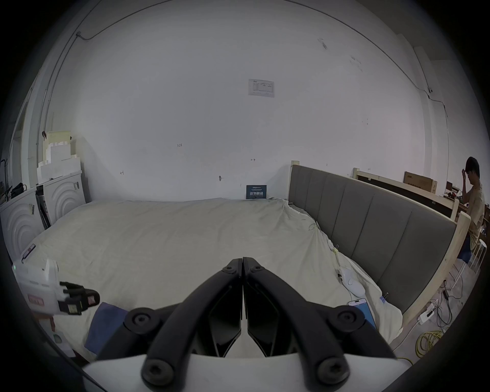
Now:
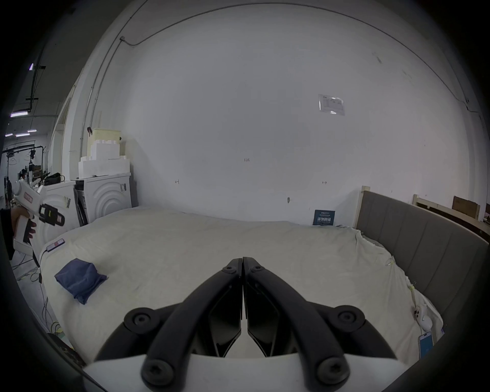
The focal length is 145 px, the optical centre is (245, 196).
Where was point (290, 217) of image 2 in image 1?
[223, 194]
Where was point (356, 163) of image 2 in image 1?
[285, 140]
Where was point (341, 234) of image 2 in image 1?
[269, 205]
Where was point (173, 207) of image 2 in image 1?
[121, 197]
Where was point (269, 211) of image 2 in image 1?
[204, 190]
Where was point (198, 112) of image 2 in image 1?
[138, 105]
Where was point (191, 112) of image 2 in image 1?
[131, 105]
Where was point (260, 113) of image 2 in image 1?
[191, 101]
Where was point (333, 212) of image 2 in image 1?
[264, 186]
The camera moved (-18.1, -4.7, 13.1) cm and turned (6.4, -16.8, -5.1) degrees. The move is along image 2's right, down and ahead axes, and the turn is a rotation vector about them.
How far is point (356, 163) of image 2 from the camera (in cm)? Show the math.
Same point in image 1: (285, 140)
Lens distortion: too large to triangulate
Depth by eye ~ 92.3 cm
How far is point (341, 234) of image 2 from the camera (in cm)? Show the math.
Same point in image 1: (269, 205)
Lens distortion: too large to triangulate
Depth by eye ~ 82.2 cm
